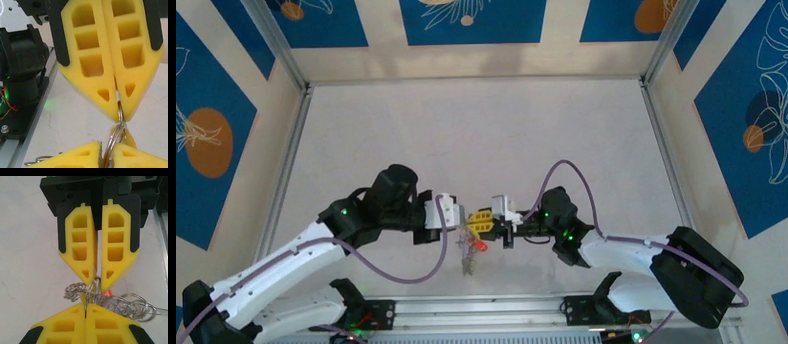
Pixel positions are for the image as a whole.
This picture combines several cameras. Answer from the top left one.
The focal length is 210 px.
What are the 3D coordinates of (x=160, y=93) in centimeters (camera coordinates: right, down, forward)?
(18.4, 2.3, 47.7)

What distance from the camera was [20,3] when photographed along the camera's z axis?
123 mm

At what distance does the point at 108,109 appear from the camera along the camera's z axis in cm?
9.4

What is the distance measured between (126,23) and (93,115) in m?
0.325

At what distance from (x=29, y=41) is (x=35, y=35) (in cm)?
1.6

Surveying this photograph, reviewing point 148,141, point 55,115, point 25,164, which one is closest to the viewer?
point 25,164

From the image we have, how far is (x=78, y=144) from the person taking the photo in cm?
33.9

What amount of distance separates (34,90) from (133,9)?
338mm

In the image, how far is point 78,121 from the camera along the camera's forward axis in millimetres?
387

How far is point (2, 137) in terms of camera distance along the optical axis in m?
0.349

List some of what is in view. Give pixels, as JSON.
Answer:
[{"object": "ring", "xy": [113, 136]}]

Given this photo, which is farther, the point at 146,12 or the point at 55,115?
the point at 55,115

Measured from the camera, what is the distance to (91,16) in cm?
9.9

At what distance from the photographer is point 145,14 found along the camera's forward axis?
0.091 metres

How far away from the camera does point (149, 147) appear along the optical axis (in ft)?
1.104

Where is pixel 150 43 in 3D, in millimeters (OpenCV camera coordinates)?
(30, -18, 91)

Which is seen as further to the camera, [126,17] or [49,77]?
[49,77]
